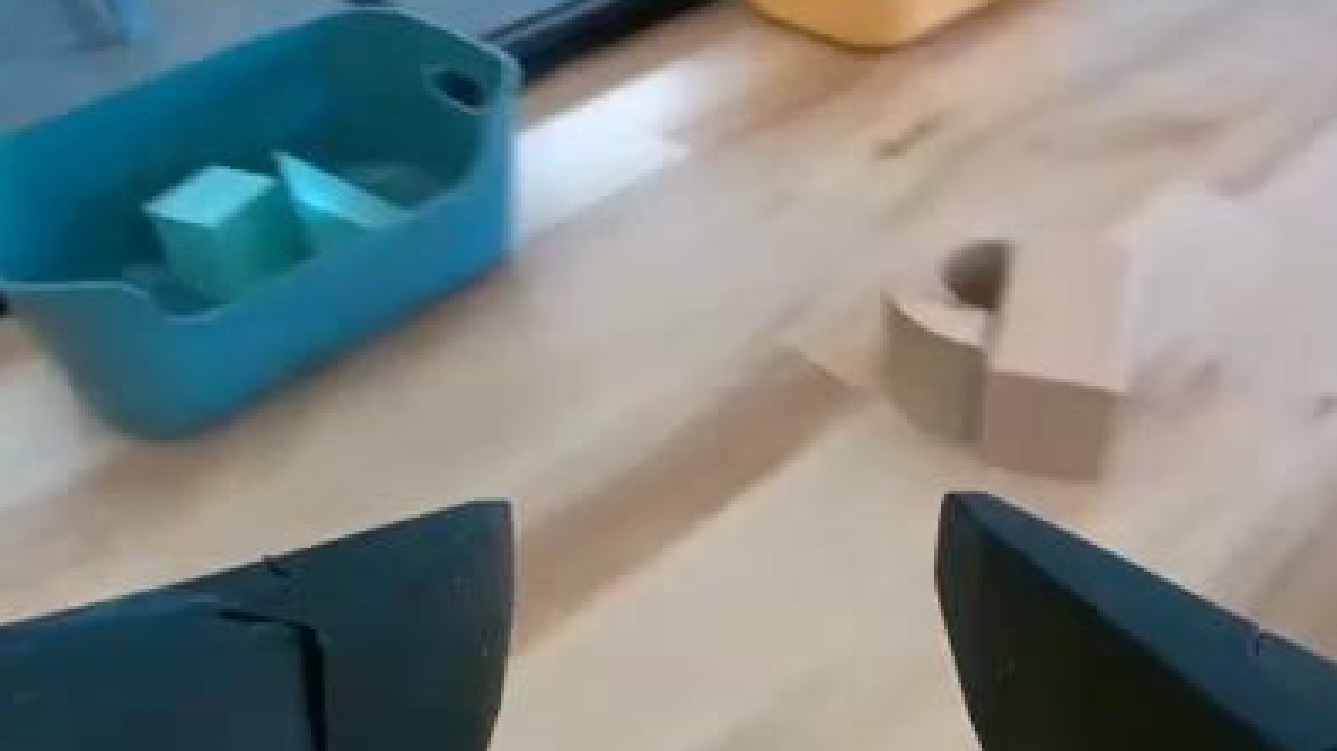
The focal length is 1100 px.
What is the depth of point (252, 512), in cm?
28.0
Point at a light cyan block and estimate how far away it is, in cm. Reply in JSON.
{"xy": [221, 214], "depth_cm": 33.2}
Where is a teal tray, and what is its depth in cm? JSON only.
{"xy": [363, 93], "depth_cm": 38.2}
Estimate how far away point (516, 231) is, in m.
0.37
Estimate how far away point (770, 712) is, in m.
0.22
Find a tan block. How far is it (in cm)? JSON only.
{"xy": [1057, 377], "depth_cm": 24.7}
